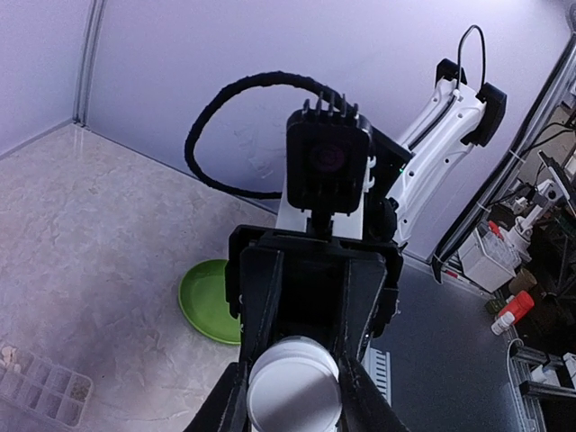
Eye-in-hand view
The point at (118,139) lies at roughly 0.750 meters from the camera.
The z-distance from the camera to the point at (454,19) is 0.481 meters.
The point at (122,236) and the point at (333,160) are 0.446 meters apart.
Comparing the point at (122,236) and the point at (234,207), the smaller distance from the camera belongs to the point at (122,236).
